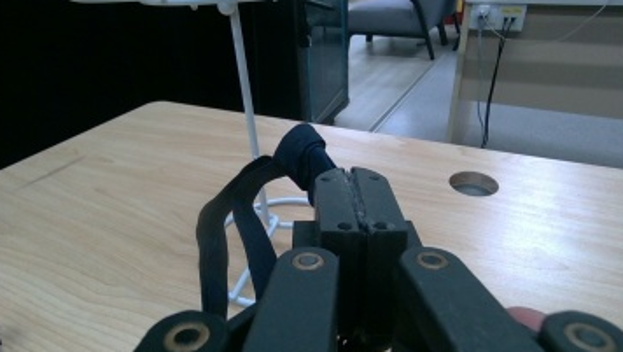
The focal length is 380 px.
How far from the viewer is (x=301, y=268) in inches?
2.73

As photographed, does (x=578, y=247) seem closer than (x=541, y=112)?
Yes

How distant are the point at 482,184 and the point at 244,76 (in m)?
0.28

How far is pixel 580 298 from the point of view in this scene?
267mm

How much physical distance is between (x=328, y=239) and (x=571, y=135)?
216.6cm

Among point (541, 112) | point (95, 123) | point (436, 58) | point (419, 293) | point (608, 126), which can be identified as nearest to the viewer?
point (419, 293)

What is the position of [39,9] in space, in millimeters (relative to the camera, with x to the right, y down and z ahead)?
(-747, -457, 1056)

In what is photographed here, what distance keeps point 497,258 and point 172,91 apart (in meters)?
1.49

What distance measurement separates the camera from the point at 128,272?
1.041 ft

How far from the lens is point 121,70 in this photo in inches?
52.45

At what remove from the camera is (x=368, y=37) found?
12.451ft

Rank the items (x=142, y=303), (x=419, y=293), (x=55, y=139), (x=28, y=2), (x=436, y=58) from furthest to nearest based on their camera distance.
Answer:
(x=436, y=58), (x=55, y=139), (x=28, y=2), (x=142, y=303), (x=419, y=293)

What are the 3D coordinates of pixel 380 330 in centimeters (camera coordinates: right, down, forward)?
(1.5, 3.4, 8.4)

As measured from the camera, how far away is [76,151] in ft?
1.71

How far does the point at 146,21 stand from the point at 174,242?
1.29 m

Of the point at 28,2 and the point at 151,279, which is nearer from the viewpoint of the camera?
the point at 151,279

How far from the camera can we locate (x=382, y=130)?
201.2cm

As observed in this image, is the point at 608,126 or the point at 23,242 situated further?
the point at 608,126

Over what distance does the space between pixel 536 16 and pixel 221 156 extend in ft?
3.96

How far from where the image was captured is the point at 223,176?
0.44m

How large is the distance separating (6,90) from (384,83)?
213.0 centimetres

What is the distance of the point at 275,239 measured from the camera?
341 millimetres

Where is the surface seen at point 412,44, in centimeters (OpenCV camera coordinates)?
(93.9, -122.2, 353.9)
